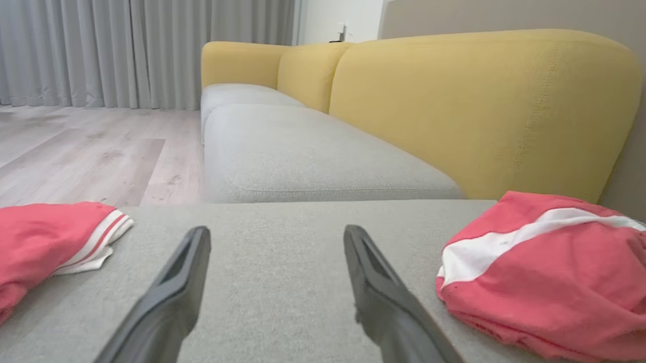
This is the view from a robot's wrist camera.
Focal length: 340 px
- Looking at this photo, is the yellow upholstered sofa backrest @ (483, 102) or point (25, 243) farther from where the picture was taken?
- The yellow upholstered sofa backrest @ (483, 102)
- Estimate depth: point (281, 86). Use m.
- 2.7 meters
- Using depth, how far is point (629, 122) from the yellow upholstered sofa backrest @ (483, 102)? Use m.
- 0.3 meters
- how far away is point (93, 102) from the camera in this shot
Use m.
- 3.2 meters
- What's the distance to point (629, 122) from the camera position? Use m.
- 0.8 meters
